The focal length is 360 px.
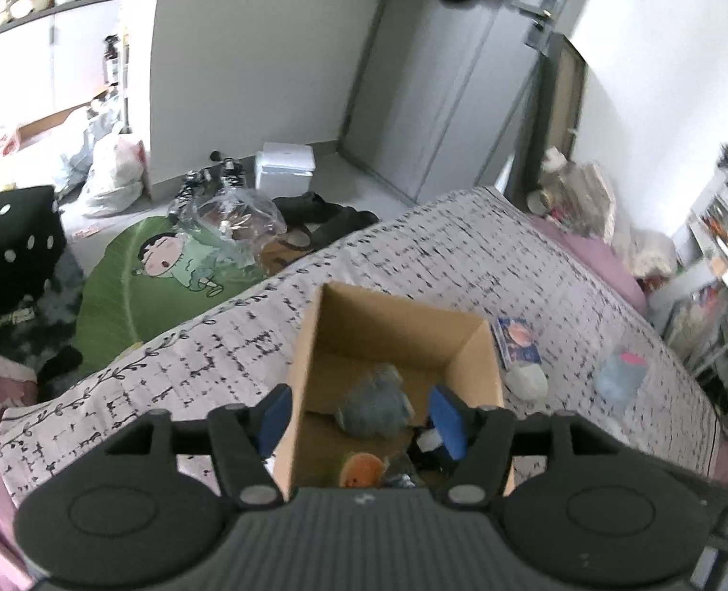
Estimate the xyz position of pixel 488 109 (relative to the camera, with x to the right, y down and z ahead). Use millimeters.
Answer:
(441, -665, 1089)

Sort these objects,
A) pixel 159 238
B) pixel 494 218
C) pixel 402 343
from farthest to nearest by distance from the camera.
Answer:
pixel 159 238 > pixel 494 218 > pixel 402 343

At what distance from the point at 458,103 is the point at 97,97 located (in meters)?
1.515

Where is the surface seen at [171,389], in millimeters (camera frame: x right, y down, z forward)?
(-171, 83, 275)

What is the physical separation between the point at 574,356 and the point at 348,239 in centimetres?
37.1

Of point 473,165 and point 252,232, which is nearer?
point 252,232

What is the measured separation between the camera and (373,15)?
1.153 metres

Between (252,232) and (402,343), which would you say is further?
(252,232)

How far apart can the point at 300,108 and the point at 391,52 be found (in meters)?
0.451

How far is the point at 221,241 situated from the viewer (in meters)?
0.997

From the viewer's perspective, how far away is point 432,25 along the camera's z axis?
104.9 centimetres

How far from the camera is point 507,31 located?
0.885 metres

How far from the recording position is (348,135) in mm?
1577

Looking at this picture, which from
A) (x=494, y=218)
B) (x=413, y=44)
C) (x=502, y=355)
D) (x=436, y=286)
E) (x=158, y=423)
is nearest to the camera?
(x=158, y=423)

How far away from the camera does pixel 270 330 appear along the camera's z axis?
0.349m

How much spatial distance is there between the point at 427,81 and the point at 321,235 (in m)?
0.746

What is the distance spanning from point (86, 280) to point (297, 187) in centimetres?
78.3

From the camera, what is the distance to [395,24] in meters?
1.140

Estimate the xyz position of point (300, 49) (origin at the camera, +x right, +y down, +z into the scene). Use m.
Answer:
(-0.238, -0.930, 1.092)

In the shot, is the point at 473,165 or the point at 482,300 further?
the point at 473,165

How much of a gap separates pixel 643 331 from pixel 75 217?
164.6cm

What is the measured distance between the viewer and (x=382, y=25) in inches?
46.47

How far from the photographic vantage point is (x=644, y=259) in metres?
0.676
